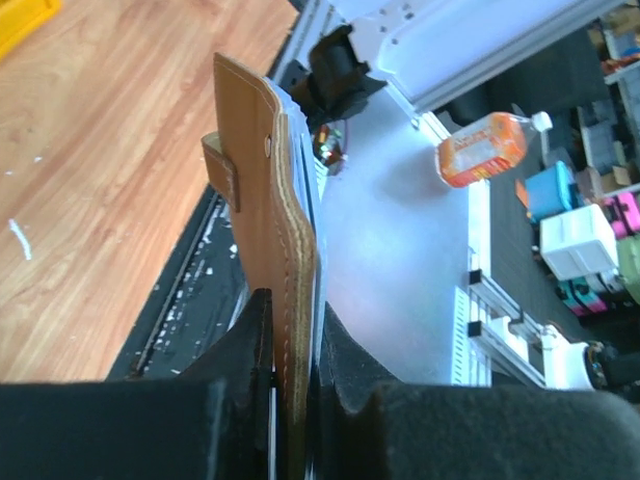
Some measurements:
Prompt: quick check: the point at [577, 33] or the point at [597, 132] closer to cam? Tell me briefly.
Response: That's the point at [577, 33].

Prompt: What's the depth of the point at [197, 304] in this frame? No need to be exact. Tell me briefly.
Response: 0.4 metres from the camera.

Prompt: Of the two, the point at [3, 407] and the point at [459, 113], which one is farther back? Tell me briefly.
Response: The more distant is the point at [459, 113].

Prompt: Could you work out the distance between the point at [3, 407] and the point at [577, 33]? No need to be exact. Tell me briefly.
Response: Around 3.1 metres.

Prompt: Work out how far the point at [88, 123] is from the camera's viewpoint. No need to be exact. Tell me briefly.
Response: It's about 0.4 metres away.

